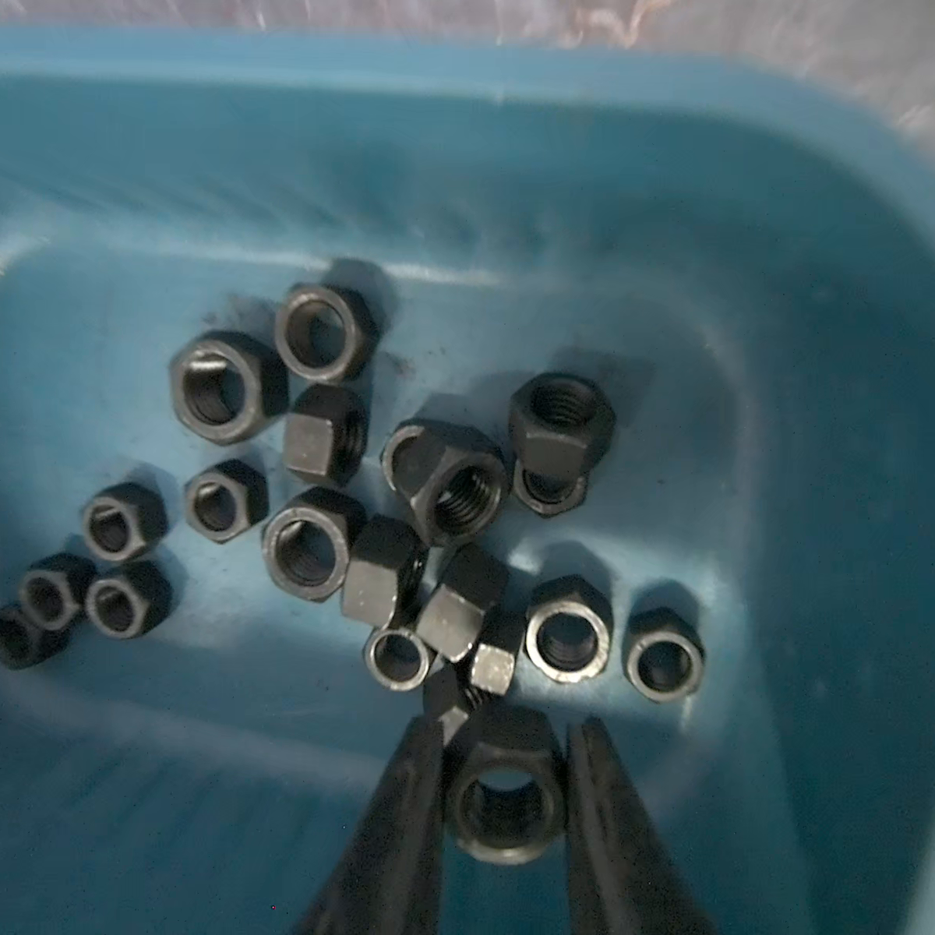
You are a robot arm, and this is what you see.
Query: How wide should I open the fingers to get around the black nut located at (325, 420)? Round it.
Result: ~2 centimeters
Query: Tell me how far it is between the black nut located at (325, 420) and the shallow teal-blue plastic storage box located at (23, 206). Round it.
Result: ~10 centimeters
